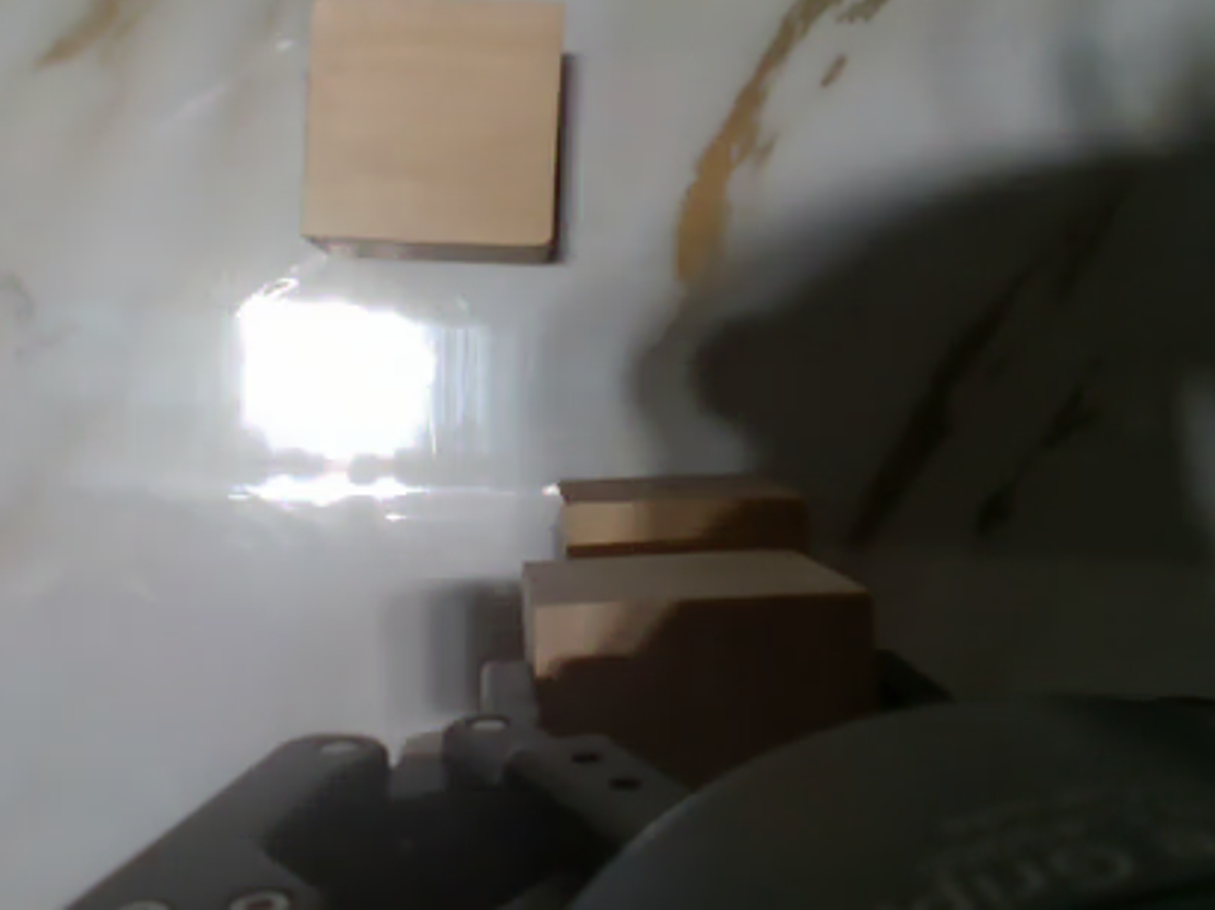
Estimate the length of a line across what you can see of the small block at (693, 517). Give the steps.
Actual span: about 4.7 cm
Edge pixels: (561, 517), (807, 517)
Apparent span = 807 - 561 = 246 px
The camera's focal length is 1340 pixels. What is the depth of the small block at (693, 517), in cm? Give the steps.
Distance from the camera = focal length * actual span / apparent span = 1340 * 4.7 / 246 = 25.6 cm
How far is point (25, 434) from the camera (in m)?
0.314
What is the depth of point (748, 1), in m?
0.311
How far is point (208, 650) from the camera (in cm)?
31.3
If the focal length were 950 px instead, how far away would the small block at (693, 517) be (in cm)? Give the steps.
Distance from the camera = focal length * actual span / apparent span = 950 * 4.7 / 246 = 18.2 cm
